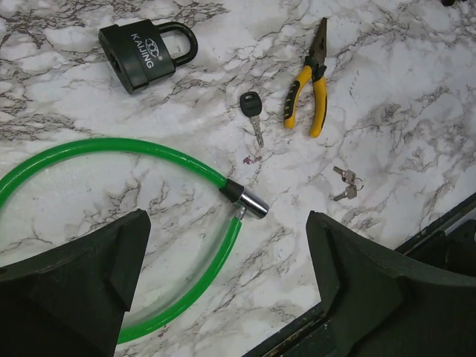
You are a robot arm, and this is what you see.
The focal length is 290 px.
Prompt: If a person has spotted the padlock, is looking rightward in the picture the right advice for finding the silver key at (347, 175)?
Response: yes

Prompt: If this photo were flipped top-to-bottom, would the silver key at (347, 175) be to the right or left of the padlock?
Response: right

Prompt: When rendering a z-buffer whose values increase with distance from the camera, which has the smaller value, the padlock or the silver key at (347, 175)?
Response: the padlock

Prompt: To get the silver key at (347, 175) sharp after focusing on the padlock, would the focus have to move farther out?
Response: yes

